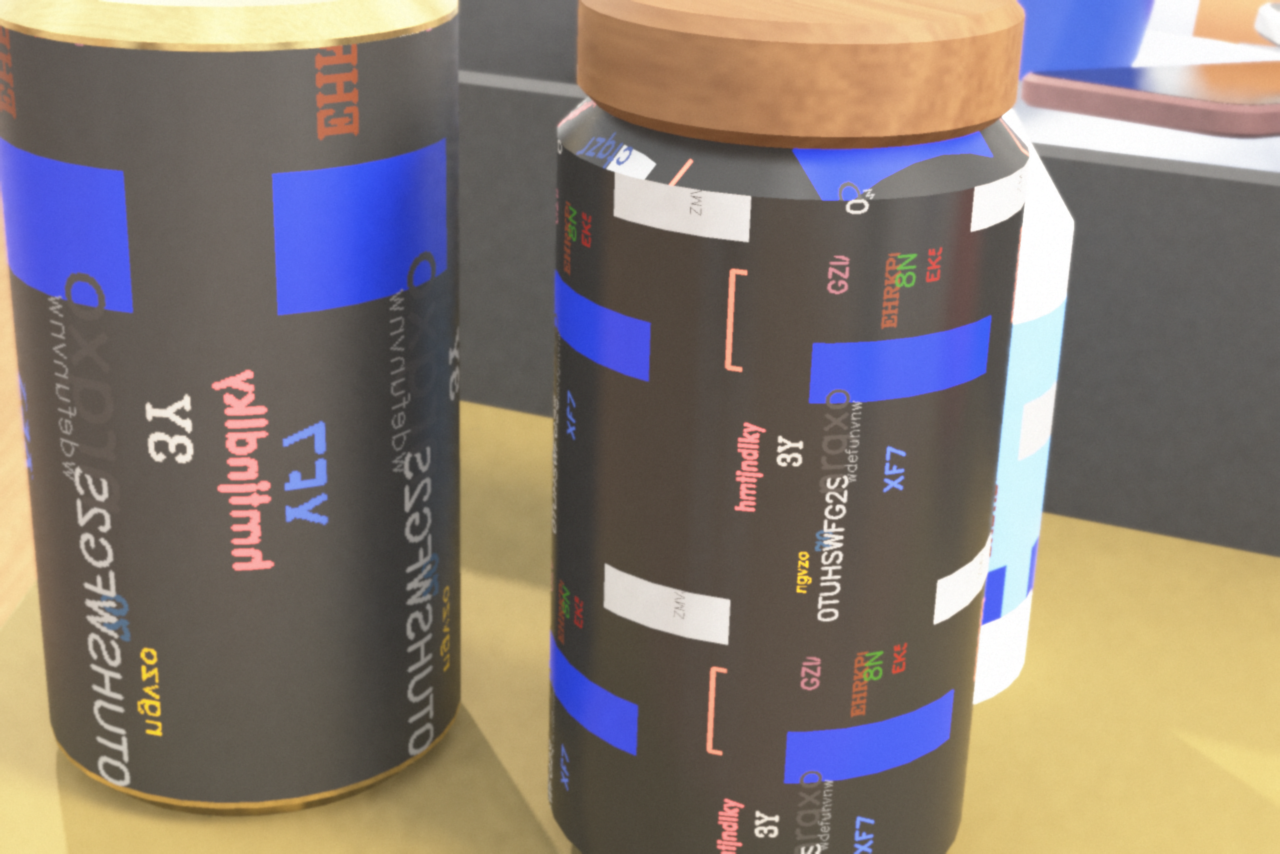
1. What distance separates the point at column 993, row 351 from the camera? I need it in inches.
about 10 inches
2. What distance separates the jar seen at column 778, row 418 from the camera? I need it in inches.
about 10 inches
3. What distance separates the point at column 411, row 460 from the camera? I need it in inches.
about 12 inches
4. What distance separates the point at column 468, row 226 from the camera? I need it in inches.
about 18 inches
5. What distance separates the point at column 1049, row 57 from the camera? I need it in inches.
about 25 inches
